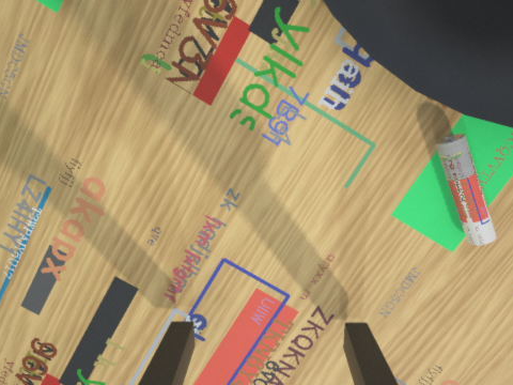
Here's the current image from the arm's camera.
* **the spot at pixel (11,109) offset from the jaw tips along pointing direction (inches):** 0.5
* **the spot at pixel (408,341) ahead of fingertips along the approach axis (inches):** 0.3
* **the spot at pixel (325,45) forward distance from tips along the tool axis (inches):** 0.4
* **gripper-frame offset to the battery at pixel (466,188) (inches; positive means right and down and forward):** [2.9, -2.6, -0.1]
